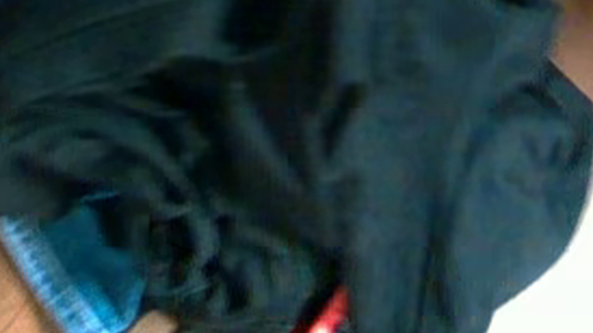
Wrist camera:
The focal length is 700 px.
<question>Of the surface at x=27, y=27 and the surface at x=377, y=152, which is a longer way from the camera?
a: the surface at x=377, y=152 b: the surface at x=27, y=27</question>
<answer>a</answer>
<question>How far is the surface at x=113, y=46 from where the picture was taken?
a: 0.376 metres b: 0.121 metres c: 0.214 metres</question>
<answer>c</answer>
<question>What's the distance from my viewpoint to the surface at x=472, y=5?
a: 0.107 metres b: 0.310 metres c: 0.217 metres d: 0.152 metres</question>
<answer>b</answer>
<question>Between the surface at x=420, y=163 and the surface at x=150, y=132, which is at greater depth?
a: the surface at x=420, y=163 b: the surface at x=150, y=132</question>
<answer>a</answer>
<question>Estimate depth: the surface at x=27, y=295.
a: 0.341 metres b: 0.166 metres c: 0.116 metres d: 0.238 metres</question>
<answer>a</answer>
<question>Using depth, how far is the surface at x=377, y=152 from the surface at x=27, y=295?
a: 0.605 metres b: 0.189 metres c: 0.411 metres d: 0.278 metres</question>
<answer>b</answer>
